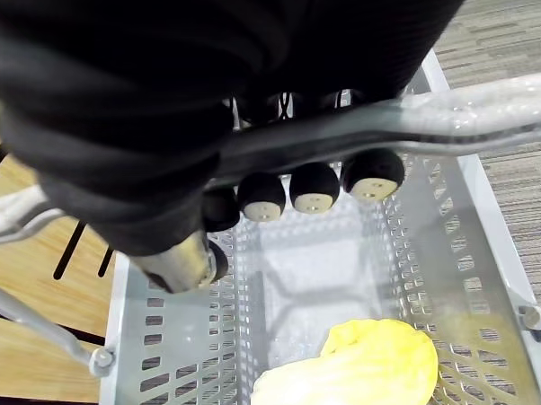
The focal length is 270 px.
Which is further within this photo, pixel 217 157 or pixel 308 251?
pixel 308 251

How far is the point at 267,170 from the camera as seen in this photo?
0.093 m

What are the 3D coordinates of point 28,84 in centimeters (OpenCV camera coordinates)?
(-3.7, -1.8, 4.1)

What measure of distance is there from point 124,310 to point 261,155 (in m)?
0.161

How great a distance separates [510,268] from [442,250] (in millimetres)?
57

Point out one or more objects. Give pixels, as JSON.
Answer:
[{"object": "yellow leafy vegetable", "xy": [357, 376]}]

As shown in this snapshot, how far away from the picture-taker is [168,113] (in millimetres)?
51

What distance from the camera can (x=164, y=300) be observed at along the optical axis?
0.718 feet

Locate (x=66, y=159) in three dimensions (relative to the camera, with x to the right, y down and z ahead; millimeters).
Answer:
(-39, -8, 51)

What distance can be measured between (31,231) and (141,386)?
149 millimetres

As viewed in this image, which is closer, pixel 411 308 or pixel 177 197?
pixel 177 197

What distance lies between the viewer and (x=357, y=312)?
1.030ft

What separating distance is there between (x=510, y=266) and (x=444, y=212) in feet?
0.181

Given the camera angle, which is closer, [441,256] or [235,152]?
[235,152]

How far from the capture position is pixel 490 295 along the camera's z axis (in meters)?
0.143

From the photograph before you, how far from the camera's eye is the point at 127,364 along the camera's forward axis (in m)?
0.171

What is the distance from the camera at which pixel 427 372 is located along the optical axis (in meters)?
0.211

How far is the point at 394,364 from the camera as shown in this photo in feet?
0.699
